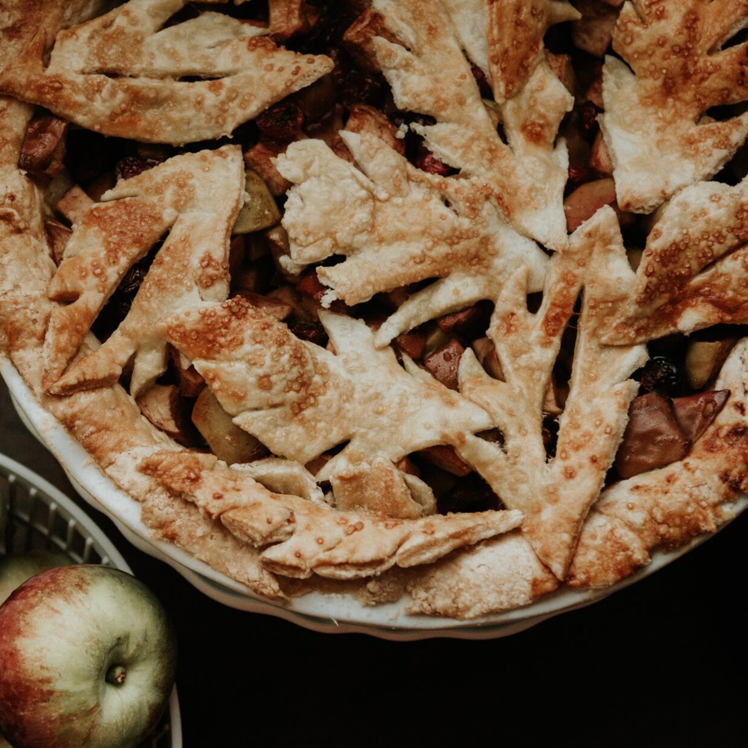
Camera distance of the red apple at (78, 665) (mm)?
602 mm or so.
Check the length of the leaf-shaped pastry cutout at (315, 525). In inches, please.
It comes to about 4.6 in.
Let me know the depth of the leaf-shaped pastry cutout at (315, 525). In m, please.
Its depth is about 0.587 m.
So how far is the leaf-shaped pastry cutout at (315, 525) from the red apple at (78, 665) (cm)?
I'd say 8.9 cm.
